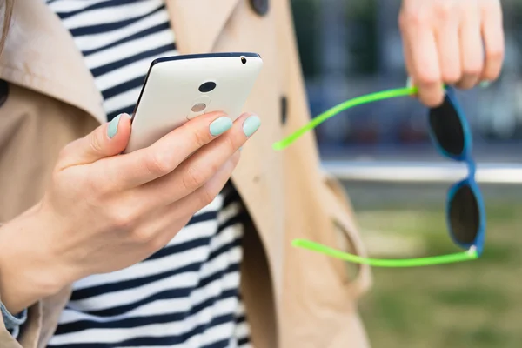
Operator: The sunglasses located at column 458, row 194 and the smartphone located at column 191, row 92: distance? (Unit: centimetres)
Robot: 36.9 centimetres
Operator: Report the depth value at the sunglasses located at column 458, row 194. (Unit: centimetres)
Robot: 89.2 centimetres
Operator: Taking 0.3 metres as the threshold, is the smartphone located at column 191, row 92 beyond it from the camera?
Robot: Yes
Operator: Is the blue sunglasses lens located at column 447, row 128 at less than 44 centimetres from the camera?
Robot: No
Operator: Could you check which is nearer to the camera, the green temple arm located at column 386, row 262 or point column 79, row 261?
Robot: Point column 79, row 261
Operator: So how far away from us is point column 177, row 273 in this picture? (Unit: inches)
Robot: 29.1 inches
